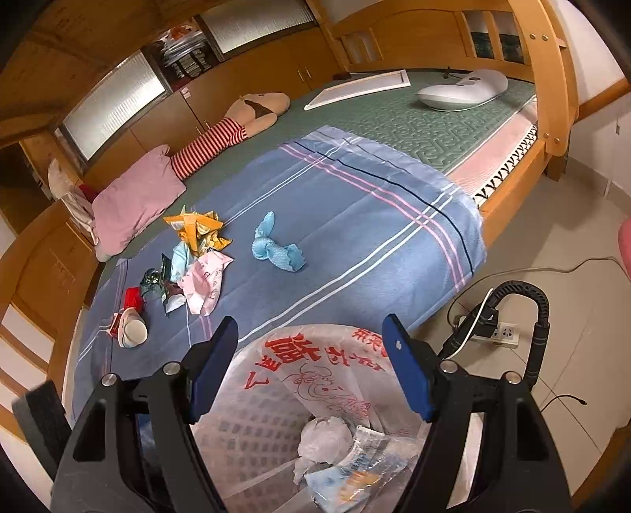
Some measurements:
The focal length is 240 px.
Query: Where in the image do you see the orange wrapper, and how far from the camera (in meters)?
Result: <197, 228>, 0.391 metres
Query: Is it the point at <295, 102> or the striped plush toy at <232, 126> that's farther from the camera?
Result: the point at <295, 102>
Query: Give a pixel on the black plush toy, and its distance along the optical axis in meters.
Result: I can't tell, because I don't see any black plush toy.
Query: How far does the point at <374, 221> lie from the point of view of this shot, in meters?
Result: 0.330 metres
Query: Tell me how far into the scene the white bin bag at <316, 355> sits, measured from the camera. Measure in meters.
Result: 0.208 metres
